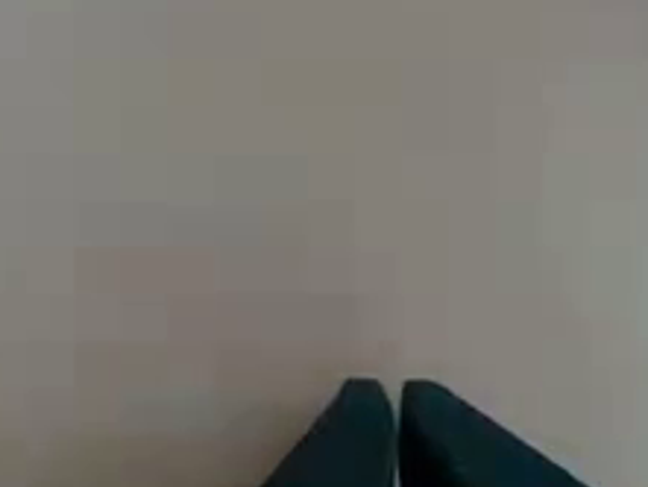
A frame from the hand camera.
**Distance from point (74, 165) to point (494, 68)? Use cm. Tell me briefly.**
approx 5.8cm

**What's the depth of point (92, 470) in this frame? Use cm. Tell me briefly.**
I'd say 9.7cm.

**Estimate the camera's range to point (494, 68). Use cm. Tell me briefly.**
About 13.0cm from the camera.

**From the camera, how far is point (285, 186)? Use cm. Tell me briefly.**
Roughly 11.4cm.

